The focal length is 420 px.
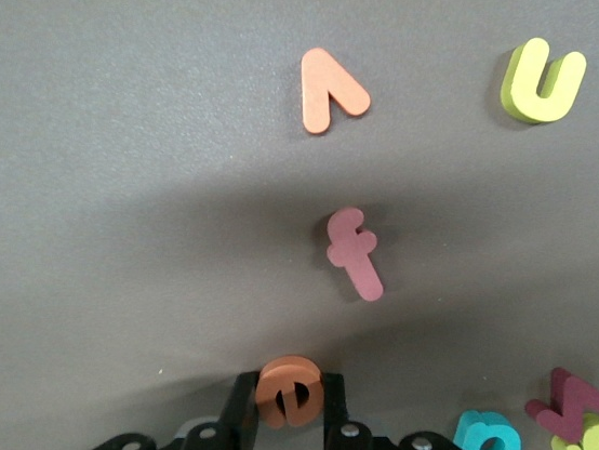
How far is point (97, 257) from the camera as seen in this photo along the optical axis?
0.145 metres

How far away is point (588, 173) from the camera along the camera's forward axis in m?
0.149

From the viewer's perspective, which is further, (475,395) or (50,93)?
(475,395)

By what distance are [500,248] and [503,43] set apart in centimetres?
7.1

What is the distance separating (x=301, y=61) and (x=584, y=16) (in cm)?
9.8

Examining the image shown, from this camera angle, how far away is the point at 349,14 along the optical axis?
13.8 cm

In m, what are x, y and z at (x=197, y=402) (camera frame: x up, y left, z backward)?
(-0.066, 0.038, -0.154)

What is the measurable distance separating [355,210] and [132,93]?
82 millimetres

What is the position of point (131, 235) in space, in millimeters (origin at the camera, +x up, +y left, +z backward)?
(-4, 57, -144)

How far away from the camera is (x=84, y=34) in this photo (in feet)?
0.443

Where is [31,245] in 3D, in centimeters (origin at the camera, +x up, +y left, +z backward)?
(-0.7, 9.0, -14.3)

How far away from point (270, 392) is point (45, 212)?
0.098 meters

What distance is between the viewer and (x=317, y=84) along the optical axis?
0.134 meters

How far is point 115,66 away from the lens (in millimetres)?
137

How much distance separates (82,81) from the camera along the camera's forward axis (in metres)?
0.137

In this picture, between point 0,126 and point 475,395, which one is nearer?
point 0,126

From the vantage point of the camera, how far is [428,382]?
15.8 cm

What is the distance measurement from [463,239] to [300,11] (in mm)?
96

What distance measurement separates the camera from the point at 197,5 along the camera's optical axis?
0.444ft
